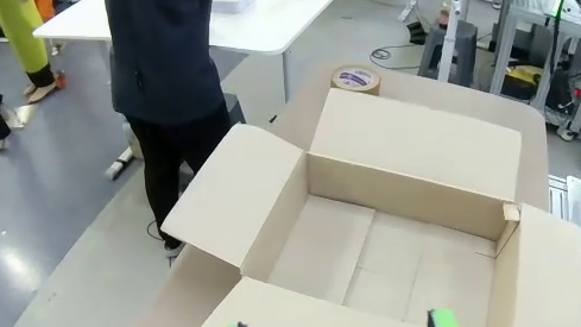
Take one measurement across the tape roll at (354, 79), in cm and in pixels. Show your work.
Real size: about 10.6 cm
Edge pixels: (333, 74), (379, 82)
Apparent size = sqrt((379 - 333)^2 + (82 - 74)^2) = 47 px
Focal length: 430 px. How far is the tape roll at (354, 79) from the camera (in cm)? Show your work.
Distance = focal length * real size / apparent size = 430 * 10.6 / 47 = 97.0 cm
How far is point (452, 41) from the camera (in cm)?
207.7
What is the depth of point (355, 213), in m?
0.741
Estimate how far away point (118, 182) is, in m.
2.037
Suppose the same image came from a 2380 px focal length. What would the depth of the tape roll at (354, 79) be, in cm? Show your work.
Distance = focal length * real size / apparent size = 2380 * 10.6 / 47 = 536.8 cm
